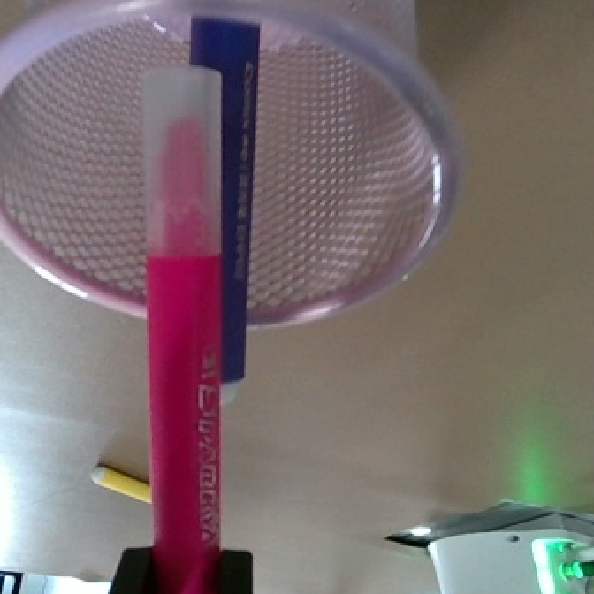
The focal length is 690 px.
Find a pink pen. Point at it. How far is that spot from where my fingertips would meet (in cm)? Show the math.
Where the fingertips would meet: at (190, 593), depth: about 16.4 cm
Pink pen: at (179, 94), depth: about 11.5 cm
Forward = object depth - fingertip depth = 11.5 - 16.4 = -4.9 cm
Right of the fingertips: about 0.1 cm
Down from the fingertips: about -10.2 cm
Distance = sqrt(forward^2 + right^2 + down^2) = sqrt((-4.9)^2 + 0.1^2 + (-10.2)^2) = 11.3 cm
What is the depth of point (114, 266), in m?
0.164
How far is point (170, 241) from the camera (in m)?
0.122
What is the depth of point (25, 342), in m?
0.396
